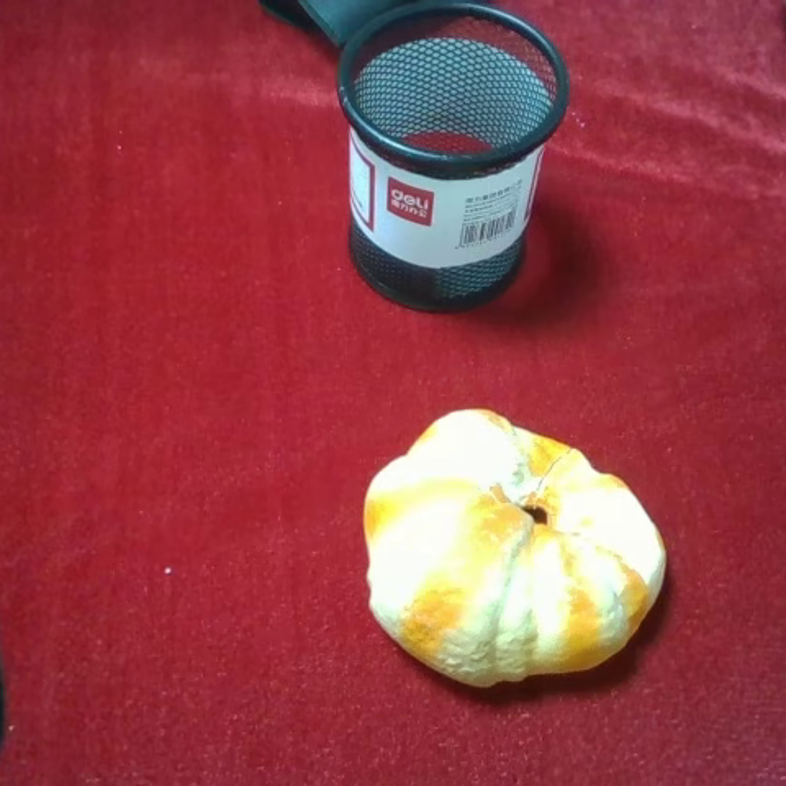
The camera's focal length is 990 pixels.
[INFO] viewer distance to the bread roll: 34.0 cm
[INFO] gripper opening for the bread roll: 10.6 cm
